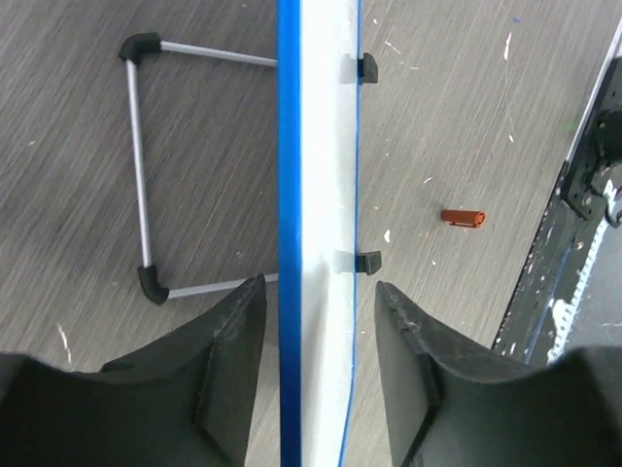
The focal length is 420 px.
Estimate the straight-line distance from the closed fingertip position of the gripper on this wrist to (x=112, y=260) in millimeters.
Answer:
159

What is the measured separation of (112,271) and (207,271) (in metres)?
0.057

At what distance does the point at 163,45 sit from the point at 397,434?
24.6cm

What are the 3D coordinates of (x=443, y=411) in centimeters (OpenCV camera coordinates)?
(2.1, 2.8, 6.5)

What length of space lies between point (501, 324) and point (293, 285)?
40.7 centimetres

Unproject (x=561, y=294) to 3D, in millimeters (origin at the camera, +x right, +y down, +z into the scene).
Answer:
(302, 73, 493)

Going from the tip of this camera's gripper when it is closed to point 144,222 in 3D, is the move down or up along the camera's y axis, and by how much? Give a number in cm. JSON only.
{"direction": "up", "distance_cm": 2.6}

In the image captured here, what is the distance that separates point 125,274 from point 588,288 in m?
0.541

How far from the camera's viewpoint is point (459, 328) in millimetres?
412

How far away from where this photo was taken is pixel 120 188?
0.251m

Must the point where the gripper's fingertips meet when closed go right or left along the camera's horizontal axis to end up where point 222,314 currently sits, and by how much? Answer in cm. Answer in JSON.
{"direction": "left", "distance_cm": 2.5}

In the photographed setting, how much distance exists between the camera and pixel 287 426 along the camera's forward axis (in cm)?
11.6

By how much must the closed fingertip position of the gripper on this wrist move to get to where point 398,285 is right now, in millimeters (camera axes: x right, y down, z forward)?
(75, 27, 217)

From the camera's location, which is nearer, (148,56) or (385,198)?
(148,56)

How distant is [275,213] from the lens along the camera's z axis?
30.1 centimetres

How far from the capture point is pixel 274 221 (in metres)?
0.302

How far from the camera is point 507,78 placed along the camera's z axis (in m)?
0.411

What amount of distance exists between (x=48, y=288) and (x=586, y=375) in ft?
0.871

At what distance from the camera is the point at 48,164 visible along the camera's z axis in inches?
9.13

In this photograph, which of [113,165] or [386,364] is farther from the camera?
[113,165]

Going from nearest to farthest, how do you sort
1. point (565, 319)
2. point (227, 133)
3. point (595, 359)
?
1. point (595, 359)
2. point (227, 133)
3. point (565, 319)

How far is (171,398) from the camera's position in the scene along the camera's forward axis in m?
0.062

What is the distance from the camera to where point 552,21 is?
0.438 metres

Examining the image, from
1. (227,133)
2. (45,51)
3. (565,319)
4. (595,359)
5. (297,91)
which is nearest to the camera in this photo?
(595,359)

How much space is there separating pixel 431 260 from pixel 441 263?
0.048ft

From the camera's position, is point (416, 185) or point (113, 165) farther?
point (416, 185)

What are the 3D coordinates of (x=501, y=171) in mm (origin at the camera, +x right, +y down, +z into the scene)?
(193, -63, 419)
